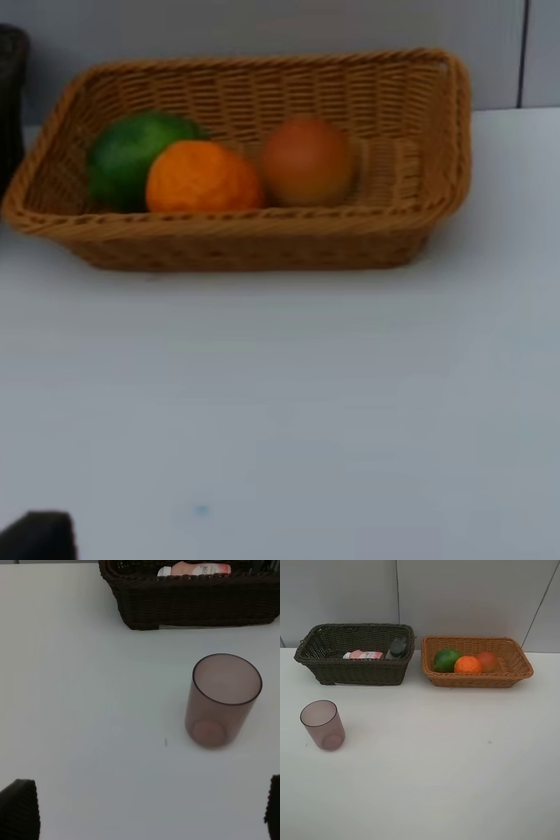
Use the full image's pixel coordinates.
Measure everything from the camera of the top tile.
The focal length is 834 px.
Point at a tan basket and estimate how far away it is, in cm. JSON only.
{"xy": [246, 241], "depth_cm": 51.4}
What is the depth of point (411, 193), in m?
0.573
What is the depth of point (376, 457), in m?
0.447
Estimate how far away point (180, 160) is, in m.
0.511
